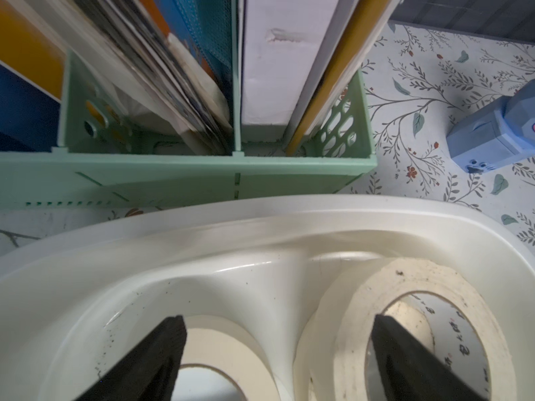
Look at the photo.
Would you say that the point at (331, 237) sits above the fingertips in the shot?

Yes.

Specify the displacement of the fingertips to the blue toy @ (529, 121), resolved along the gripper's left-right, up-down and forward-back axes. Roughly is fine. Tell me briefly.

It's 22 centimetres to the right, 6 centimetres up and 14 centimetres forward.

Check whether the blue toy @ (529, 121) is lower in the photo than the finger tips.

No.

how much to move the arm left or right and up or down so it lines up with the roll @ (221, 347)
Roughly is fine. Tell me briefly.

Approximately 3 centimetres to the left and 5 centimetres down.

